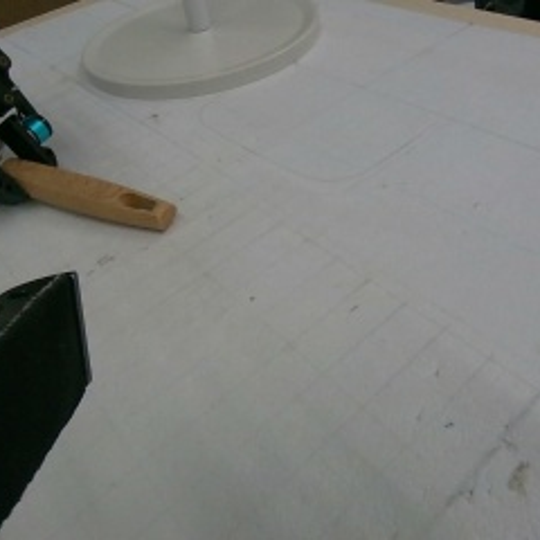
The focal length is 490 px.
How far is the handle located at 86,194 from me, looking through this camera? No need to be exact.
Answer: 265 millimetres.
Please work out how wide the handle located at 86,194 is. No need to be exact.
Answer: 22 millimetres.
